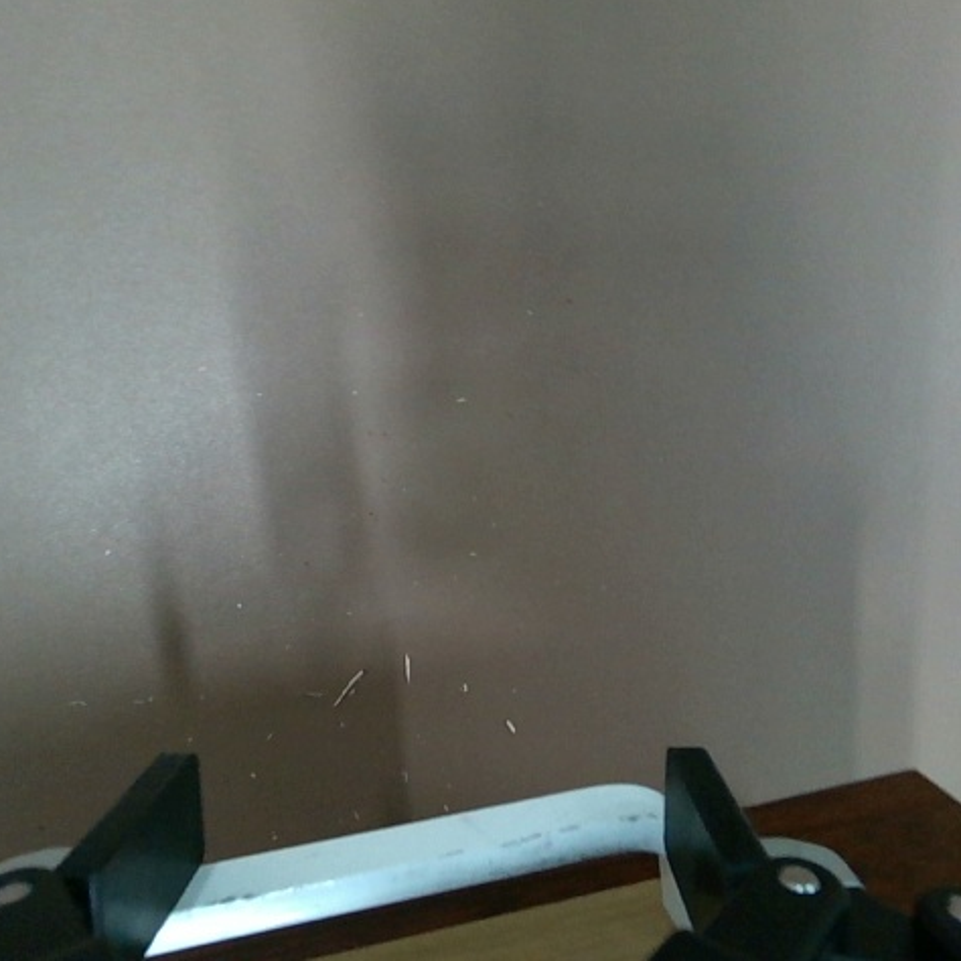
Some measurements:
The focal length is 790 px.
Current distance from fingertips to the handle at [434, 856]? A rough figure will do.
About 2 centimetres from the handle at [434, 856].
